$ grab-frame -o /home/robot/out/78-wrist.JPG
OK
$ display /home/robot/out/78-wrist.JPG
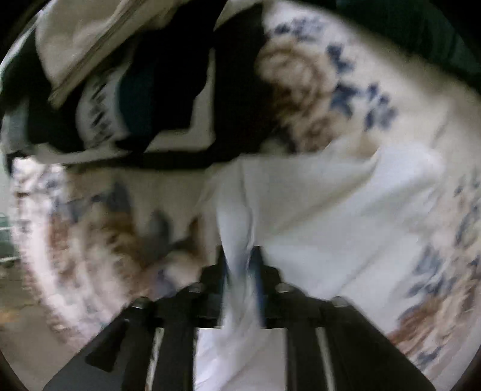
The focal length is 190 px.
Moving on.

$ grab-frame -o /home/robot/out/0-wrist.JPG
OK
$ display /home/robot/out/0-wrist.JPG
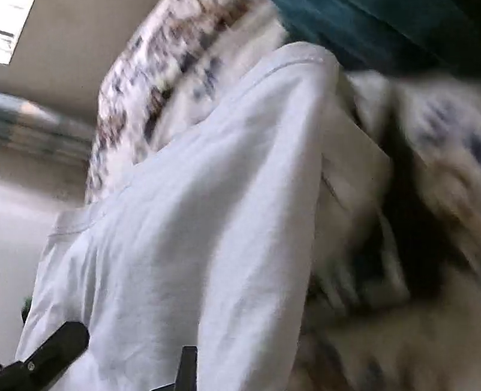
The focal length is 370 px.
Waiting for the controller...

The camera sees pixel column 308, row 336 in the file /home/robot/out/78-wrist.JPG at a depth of 0.052m.
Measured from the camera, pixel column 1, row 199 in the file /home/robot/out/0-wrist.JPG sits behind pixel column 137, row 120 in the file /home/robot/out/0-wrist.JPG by 1.076m.
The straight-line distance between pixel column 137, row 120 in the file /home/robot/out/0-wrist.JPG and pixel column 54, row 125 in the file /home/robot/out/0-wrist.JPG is 1.318m.
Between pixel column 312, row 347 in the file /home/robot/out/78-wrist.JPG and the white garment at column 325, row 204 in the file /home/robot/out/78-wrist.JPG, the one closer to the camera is pixel column 312, row 347 in the file /home/robot/out/78-wrist.JPG.
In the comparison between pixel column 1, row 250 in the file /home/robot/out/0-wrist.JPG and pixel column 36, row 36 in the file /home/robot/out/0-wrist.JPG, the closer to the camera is pixel column 36, row 36 in the file /home/robot/out/0-wrist.JPG.
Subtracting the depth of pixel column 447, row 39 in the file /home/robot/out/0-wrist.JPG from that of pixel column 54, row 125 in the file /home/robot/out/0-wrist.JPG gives 1.652m.
